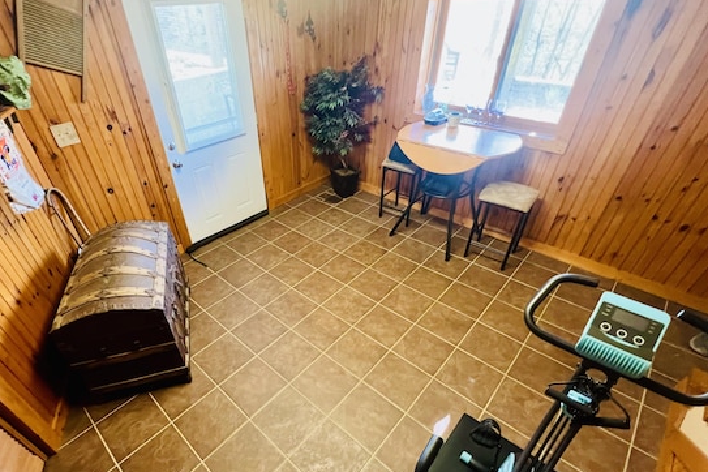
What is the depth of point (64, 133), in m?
2.303
